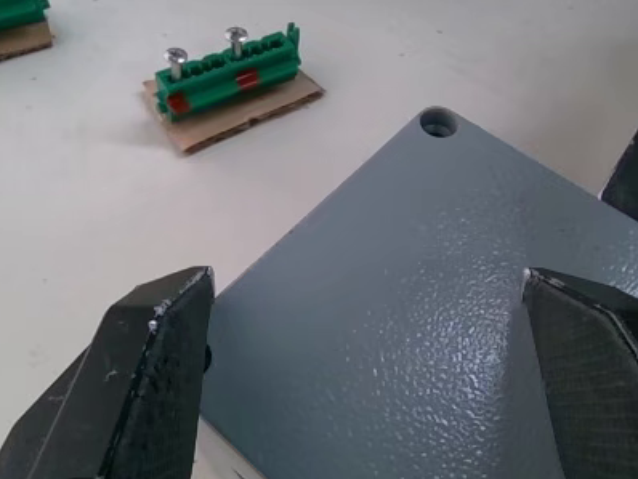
1. What depth would a depth sensor at the camera report for the spot at x=395, y=146 in meters?
0.118 meters
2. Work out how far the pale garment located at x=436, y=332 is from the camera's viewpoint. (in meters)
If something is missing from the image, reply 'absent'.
absent
3. Is there a flat grey lid in this image?
Yep
